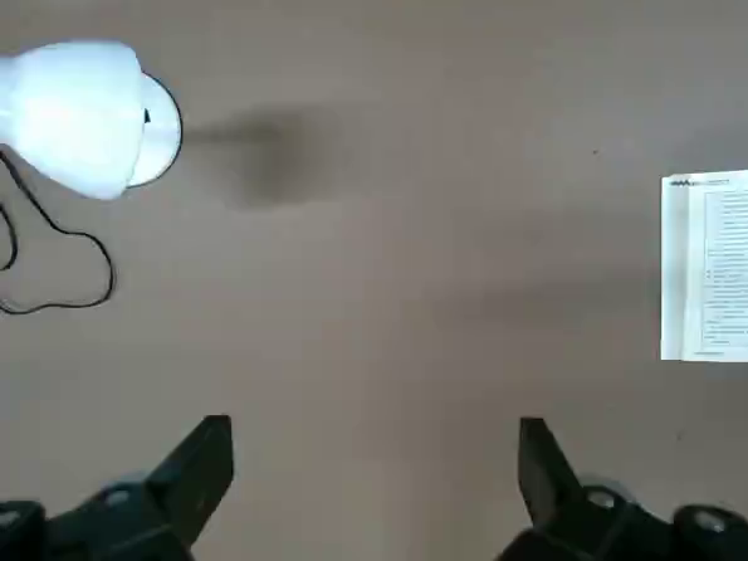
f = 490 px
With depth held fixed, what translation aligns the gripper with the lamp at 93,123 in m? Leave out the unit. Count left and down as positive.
[+0.195, -0.122]
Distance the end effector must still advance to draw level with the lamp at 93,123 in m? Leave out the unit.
0.169
